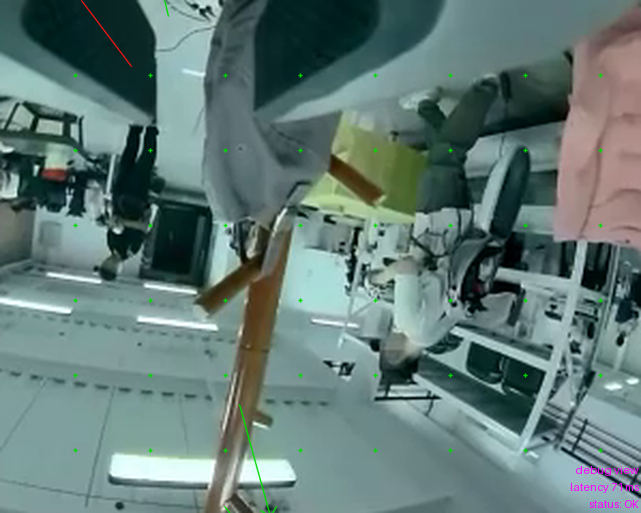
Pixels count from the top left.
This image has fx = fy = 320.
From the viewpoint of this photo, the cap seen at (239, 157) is 21 cm away.
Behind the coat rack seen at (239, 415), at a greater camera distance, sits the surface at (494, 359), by 163 cm.
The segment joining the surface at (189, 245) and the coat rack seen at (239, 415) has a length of 482 cm.
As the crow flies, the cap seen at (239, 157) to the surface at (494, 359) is 215 cm.
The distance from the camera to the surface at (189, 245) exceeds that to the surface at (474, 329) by 254 cm.
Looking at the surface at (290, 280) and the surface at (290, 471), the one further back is the surface at (290, 280).
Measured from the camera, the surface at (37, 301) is 342 cm away.
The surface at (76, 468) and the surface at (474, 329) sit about 282 cm from each other.
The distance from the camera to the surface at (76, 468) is 145 cm.
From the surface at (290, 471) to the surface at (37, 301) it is 429 cm.
